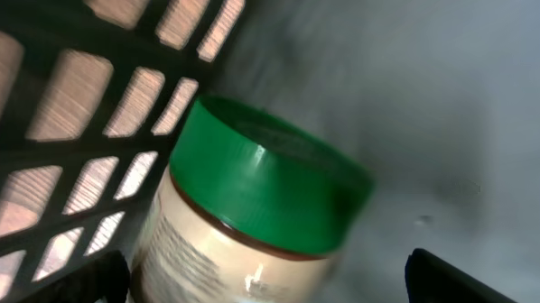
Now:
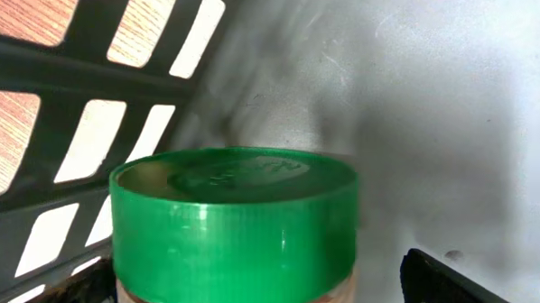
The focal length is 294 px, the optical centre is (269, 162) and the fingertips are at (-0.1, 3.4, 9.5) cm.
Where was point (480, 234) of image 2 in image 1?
[449, 203]
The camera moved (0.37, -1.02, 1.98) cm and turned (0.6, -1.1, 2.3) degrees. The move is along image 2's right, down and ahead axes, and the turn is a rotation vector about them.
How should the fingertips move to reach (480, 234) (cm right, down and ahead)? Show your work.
Match in image 1: (449, 203)
Lens distortion: small
Corrected for the turn = (449, 203) rotated by (-0.6, 1.1, -2.3) degrees = (459, 199)
Shift in y = 199 - 234 = -35 px
Pixels from centre = 199 - 162 = 37 px
Depth = (focal length * move down - pixels from centre * move ahead) / shift = (294 * (-1.02) - 37 * 1.98) / (-35) = (-299.88 - 73.26) / (-35) = -373.14 / (-35) = 10.7 cm
Right of the camera = (x - centre x) * depth / focal length = (480 - 269) * 10.7 / 294 = 7.7 cm
Down from the camera = (y - centre y) * depth / focal length = (234 - 162) * 10.7 / 294 = 2.6 cm
Offset = (right, down, depth) - fingertips = (7.7, 2.6, 10.7) - (-0.1, 3.4, 9.5) = (7.8, -0.8, 1.2) cm
Would the fingertips close on that exact spot? no
